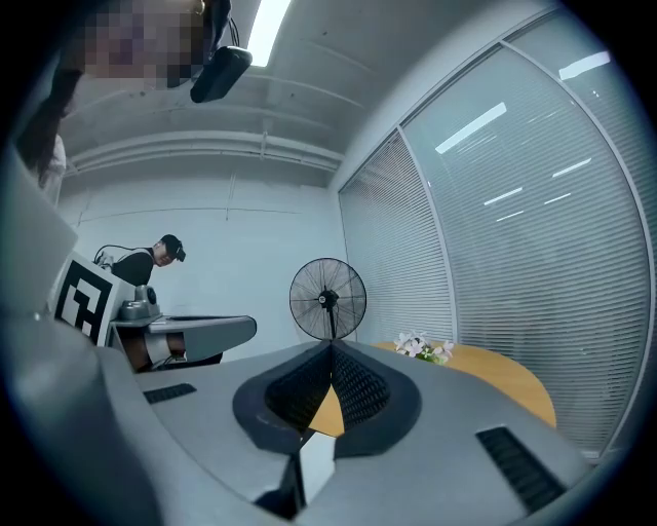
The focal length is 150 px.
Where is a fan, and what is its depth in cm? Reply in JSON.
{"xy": [326, 291], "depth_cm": 145.2}
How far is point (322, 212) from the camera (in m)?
2.043
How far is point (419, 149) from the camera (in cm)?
90.0
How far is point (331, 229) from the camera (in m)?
2.014
